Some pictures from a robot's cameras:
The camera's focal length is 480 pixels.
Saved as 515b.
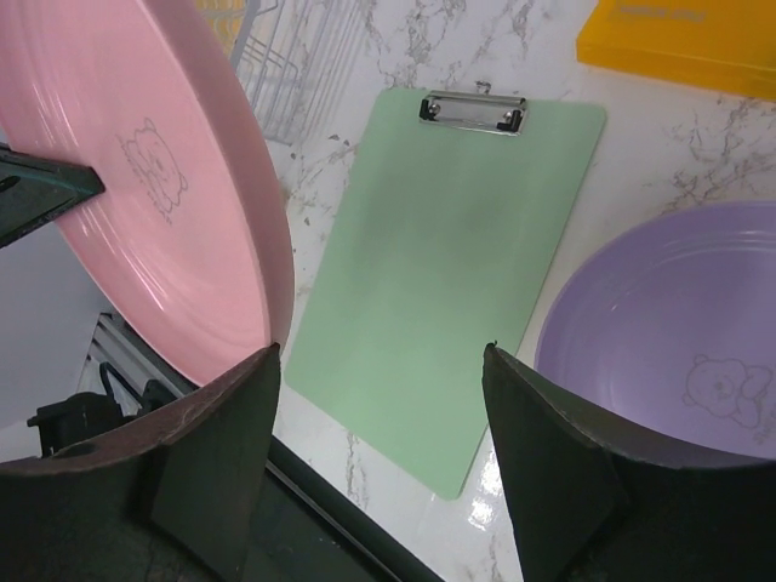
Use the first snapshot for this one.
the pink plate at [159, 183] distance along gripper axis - 8.6 cm.
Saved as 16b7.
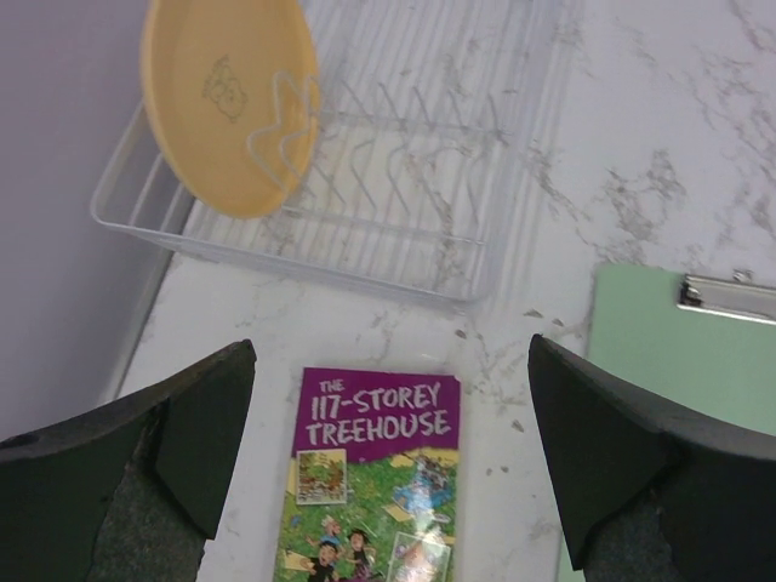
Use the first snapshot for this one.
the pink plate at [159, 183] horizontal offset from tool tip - Left 9.4 cm.
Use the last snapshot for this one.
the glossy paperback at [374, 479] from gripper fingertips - 23.1 cm.
